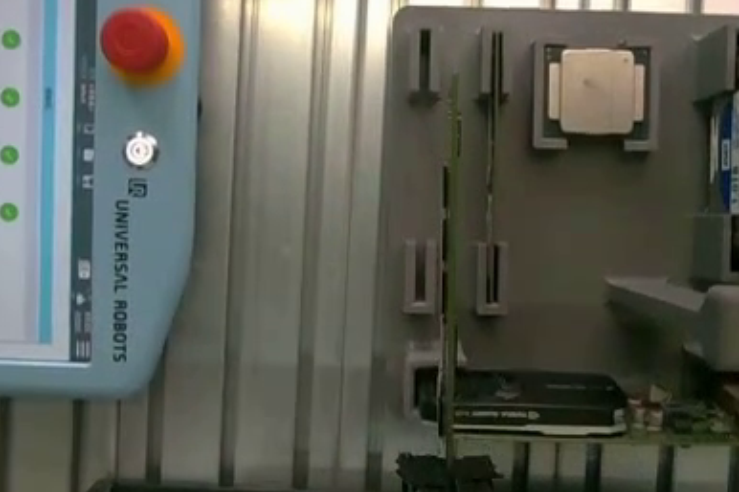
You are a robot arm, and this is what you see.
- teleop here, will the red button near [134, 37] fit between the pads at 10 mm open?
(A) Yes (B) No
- B
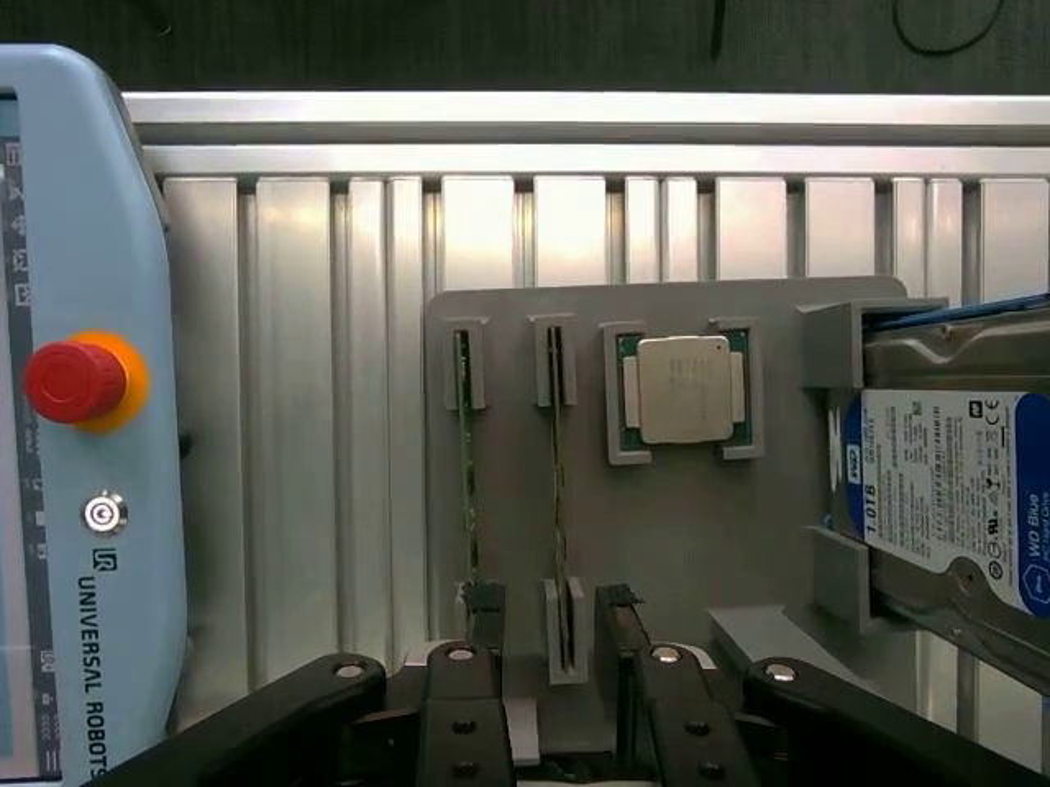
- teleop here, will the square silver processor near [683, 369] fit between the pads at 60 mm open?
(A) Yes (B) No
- A
